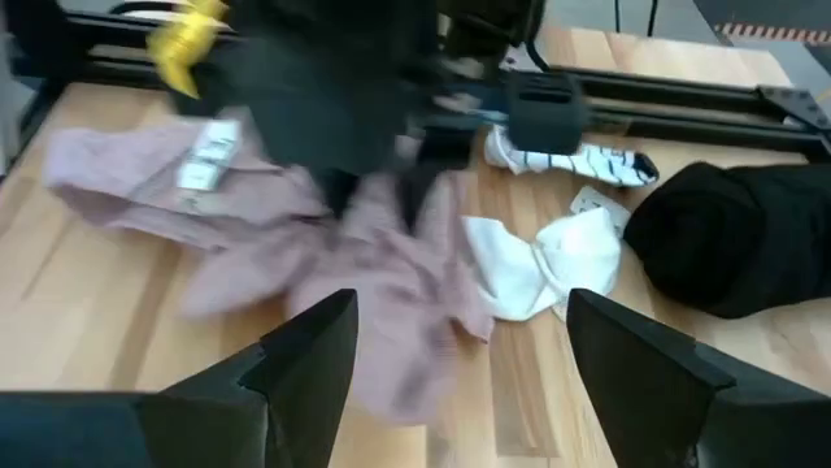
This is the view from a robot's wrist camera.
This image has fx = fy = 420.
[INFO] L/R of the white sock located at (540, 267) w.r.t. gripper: right
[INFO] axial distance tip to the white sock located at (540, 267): 0.192 meters
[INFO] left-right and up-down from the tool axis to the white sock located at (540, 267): right: 0.078 meters / down: 0.077 meters
